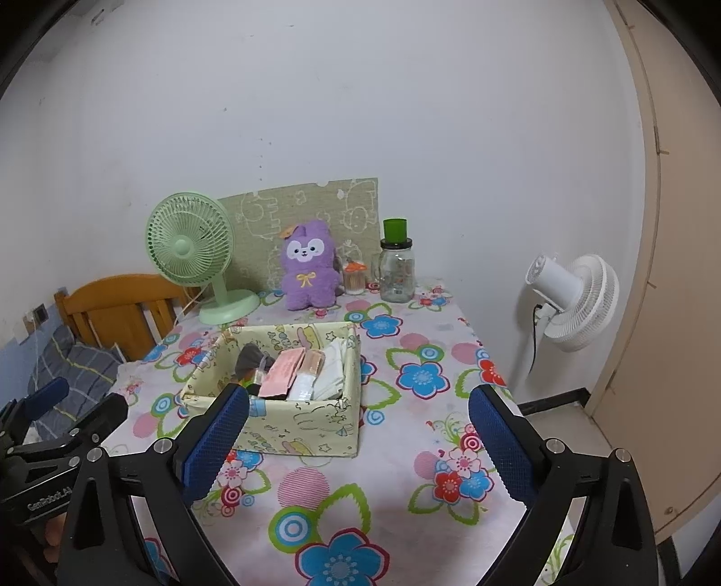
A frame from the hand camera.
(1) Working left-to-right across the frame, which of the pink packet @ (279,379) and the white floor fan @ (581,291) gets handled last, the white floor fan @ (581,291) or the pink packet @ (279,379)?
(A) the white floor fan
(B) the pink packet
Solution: (A)
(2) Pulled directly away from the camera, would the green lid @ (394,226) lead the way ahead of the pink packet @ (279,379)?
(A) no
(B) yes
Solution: (B)
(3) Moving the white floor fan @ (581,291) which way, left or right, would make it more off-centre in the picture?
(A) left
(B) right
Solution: (B)
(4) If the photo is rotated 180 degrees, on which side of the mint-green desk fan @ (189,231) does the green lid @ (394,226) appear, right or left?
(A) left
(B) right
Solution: (A)
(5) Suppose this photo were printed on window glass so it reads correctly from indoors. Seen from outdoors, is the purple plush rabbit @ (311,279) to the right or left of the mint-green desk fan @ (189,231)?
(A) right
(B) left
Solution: (B)
